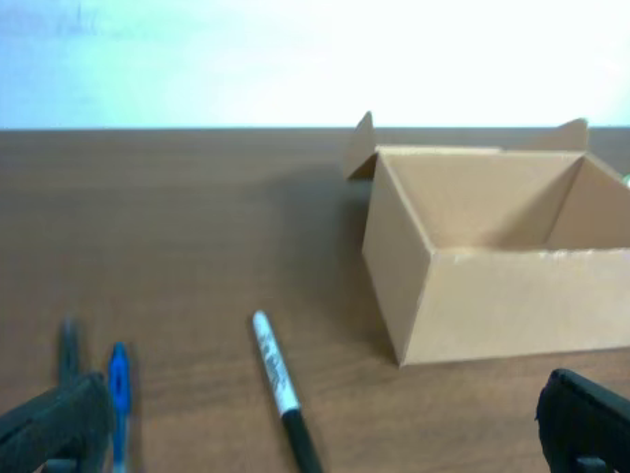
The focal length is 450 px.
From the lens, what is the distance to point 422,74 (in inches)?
23.98

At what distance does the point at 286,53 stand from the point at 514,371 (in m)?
0.453

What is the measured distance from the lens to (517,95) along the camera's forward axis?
650mm

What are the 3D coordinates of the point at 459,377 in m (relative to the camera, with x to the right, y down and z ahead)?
(0.100, 0.098, 0.301)

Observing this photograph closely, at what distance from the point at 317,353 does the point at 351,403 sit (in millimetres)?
45

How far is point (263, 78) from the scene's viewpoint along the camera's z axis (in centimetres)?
58.1

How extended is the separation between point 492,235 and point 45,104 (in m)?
0.546

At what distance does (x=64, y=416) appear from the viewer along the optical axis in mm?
80

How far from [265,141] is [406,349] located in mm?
371

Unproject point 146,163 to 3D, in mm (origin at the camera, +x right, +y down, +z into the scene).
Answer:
(-192, -84, 517)

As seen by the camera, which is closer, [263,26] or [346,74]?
[263,26]

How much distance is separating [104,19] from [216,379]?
0.442 m

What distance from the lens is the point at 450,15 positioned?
0.567 meters

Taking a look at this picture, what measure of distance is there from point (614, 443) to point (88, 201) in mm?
472

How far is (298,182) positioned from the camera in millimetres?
503

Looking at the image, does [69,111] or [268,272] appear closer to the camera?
[268,272]

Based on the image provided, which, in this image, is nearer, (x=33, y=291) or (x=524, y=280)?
(x=524, y=280)

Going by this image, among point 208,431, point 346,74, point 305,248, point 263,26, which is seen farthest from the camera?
point 346,74

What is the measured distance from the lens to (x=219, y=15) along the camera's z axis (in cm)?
52.8

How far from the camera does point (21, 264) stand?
369mm

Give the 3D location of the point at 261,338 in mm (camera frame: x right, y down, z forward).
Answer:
(-37, 71, 311)

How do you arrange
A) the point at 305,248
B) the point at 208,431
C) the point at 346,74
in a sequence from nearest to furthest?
the point at 208,431, the point at 305,248, the point at 346,74

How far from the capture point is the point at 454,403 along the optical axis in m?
0.284
